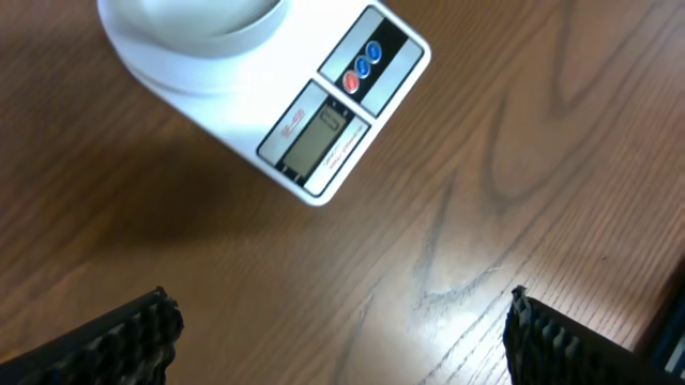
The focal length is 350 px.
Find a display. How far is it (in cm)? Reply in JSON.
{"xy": [329, 122], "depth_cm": 25.0}
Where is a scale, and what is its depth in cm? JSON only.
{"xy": [289, 74], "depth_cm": 24.6}
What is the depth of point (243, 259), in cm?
25.4
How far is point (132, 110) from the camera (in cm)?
25.7
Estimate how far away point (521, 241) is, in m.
0.273
